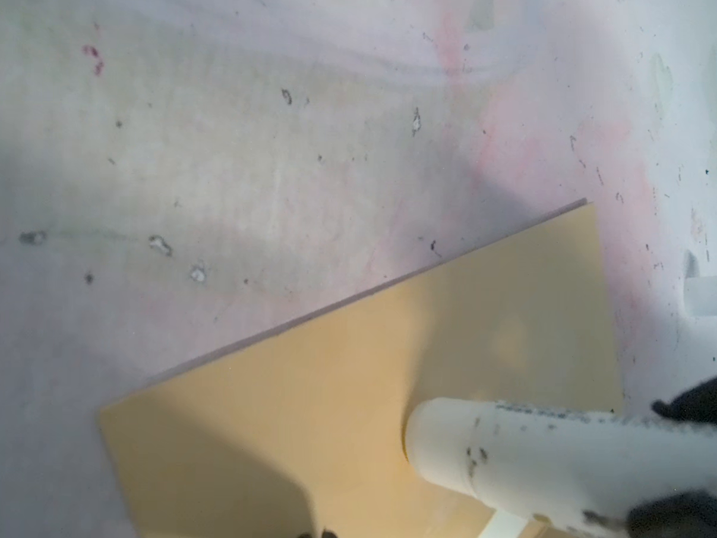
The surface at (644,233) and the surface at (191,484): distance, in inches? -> Approx. 11.0 inches
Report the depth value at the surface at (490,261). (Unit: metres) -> Approx. 0.153 metres
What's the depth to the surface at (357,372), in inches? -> Approx. 4.2 inches
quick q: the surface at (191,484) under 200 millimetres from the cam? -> Yes
